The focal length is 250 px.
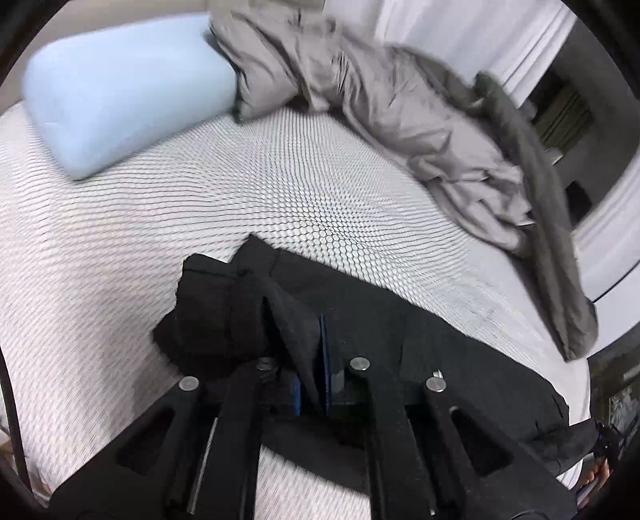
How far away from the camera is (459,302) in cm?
39.0

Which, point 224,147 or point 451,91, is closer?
point 224,147

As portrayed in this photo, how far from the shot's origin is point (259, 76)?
368mm

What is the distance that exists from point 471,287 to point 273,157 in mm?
455

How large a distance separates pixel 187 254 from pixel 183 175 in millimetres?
125

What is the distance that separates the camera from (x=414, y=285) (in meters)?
0.360

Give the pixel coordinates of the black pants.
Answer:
(420, 332)

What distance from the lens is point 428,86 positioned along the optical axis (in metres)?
0.611

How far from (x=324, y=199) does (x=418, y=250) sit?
0.623ft

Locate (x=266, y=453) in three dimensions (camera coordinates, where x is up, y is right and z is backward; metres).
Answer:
(-0.168, -0.041, -0.161)

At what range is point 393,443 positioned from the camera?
0.047 meters

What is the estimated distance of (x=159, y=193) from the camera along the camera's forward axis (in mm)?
256

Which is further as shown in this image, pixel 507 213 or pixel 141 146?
pixel 507 213

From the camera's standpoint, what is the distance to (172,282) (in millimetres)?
214

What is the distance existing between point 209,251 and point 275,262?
7.3cm

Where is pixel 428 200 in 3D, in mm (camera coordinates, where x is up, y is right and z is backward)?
(136, 274, -538)

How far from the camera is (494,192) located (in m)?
0.498

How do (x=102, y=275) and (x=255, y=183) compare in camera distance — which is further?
(x=255, y=183)
